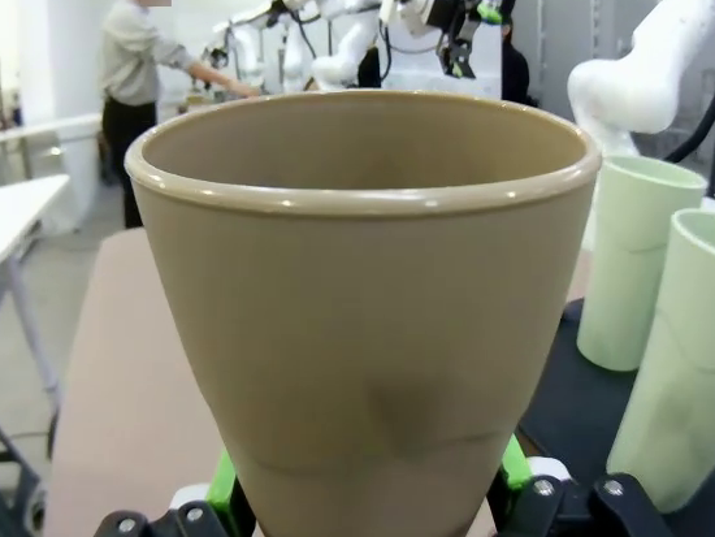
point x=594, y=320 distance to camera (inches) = 13
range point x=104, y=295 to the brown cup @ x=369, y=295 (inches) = 19
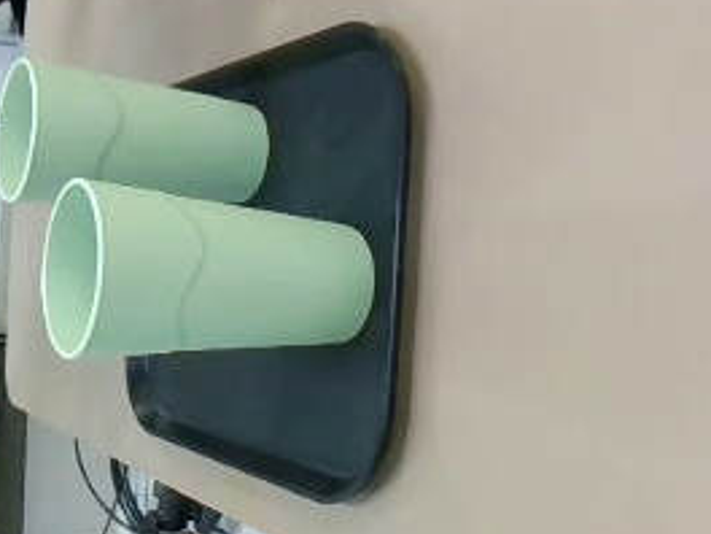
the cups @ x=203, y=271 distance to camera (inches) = 18
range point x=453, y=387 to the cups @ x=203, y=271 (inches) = 5
